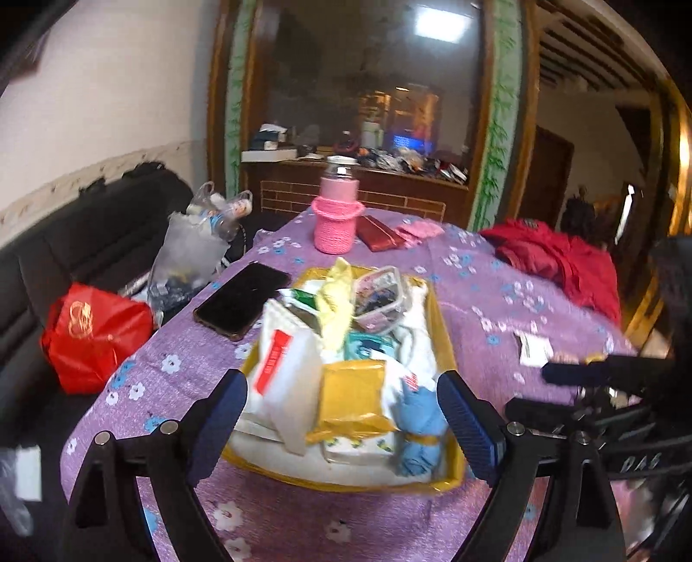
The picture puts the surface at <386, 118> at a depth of 1156 mm.
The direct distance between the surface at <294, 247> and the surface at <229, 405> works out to 435 mm.
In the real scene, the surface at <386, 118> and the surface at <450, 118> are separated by 343 mm, point to point.
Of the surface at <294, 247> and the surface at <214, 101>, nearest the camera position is the surface at <294, 247>.
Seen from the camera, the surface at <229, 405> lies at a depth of 89 mm.
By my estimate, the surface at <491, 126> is 1015 mm from the camera.
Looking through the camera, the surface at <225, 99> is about 1151 mm away.
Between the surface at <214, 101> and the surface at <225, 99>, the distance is 100 mm.
